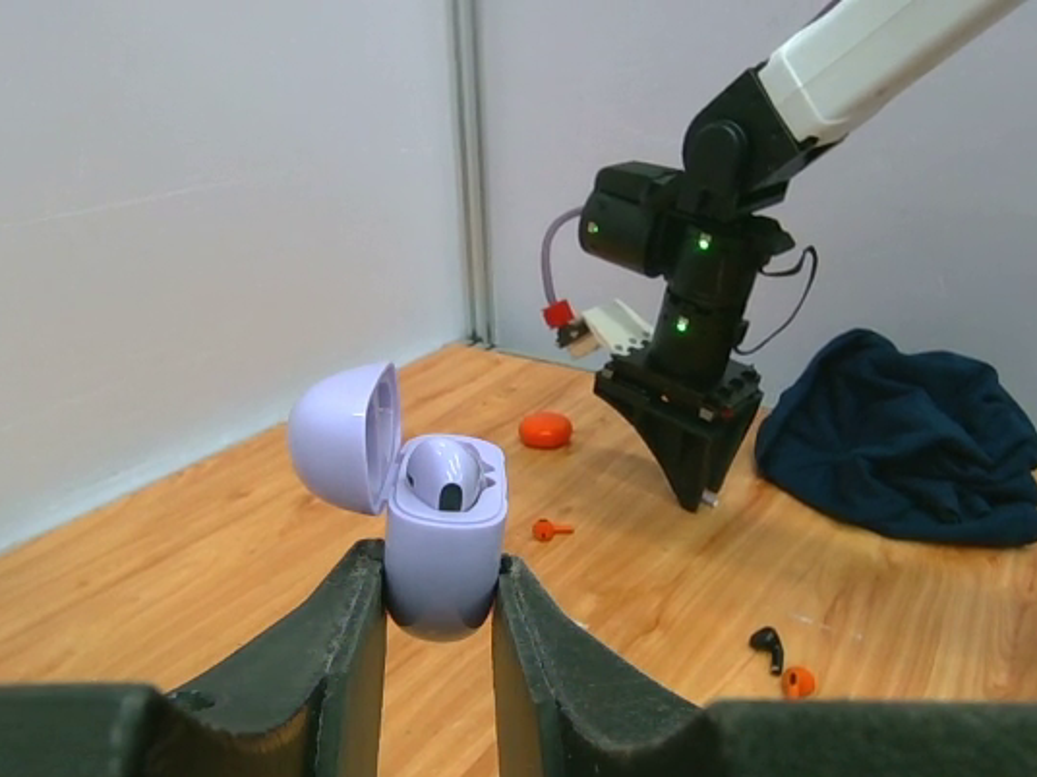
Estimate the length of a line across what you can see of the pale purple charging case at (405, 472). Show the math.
Actual size ≈ 4.7 cm
Endpoints: (341, 374), (490, 600)
Apparent size = √((490 - 341)² + (600 - 374)²) = 271 px
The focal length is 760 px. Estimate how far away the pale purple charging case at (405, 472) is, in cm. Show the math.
Distance = focal length × actual size / apparent size = 760 × 4.7 / 271 = 13.2 cm
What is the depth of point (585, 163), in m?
0.85
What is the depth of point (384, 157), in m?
0.84
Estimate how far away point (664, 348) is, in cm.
52.7
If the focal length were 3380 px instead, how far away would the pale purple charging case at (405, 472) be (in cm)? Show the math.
Distance = focal length × actual size / apparent size = 3380 × 4.7 / 271 = 58.6 cm
